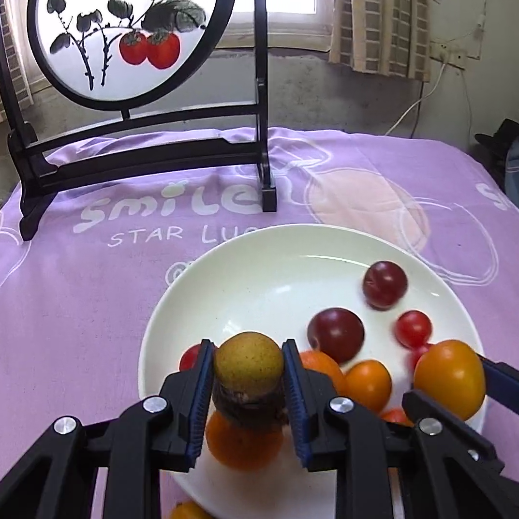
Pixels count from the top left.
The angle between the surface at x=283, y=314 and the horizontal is 2°.
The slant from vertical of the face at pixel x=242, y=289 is 69°.
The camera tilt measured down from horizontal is 47°.
